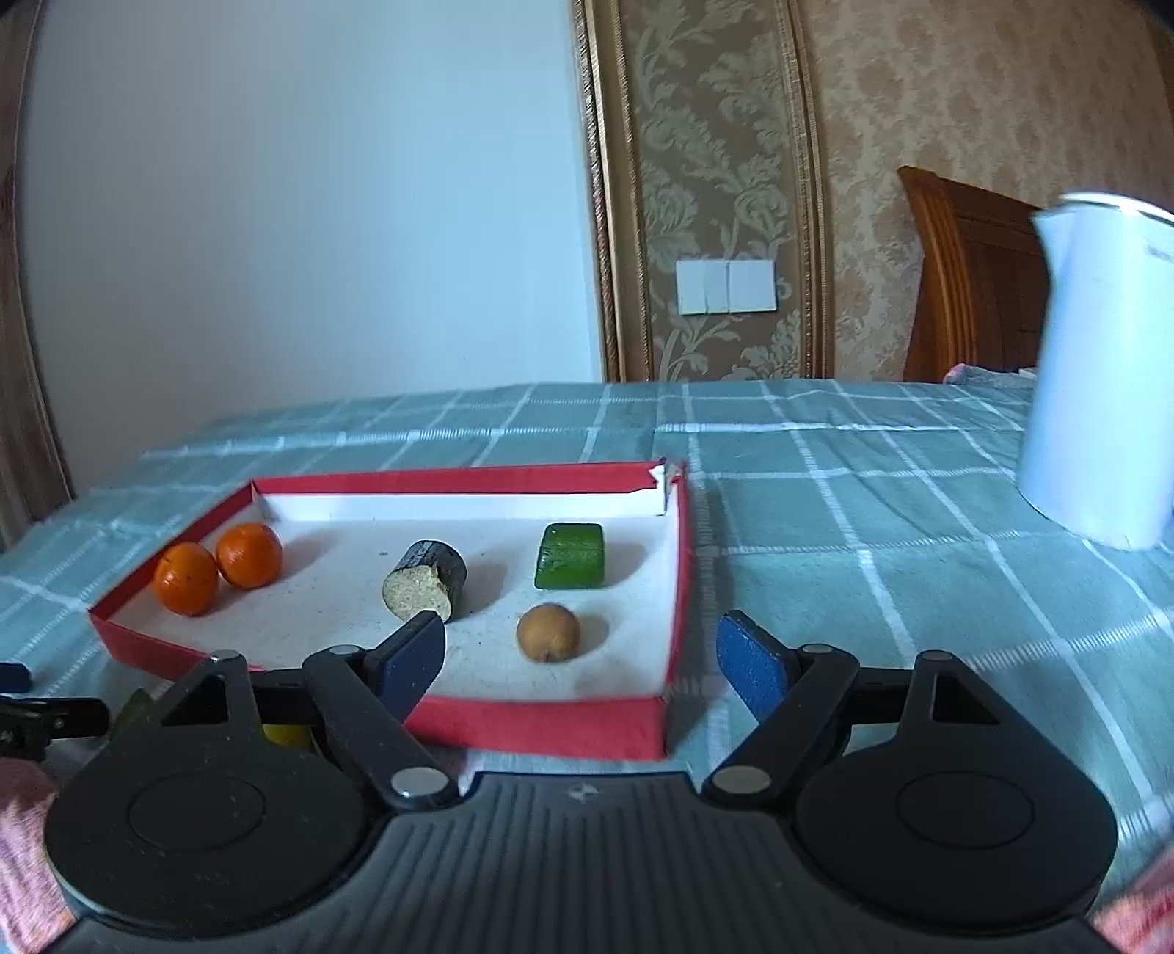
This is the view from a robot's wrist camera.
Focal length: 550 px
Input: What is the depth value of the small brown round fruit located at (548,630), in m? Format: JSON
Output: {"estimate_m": 0.217}
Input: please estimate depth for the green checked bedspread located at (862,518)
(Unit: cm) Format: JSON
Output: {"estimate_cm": 31.3}
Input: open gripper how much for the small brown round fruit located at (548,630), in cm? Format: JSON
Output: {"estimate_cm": 2.6}
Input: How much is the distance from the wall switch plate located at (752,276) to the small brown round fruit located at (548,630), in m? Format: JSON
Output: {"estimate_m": 0.791}
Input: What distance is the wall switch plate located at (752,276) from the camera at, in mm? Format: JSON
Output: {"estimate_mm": 826}
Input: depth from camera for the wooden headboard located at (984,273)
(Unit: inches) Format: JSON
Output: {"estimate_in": 31.7}
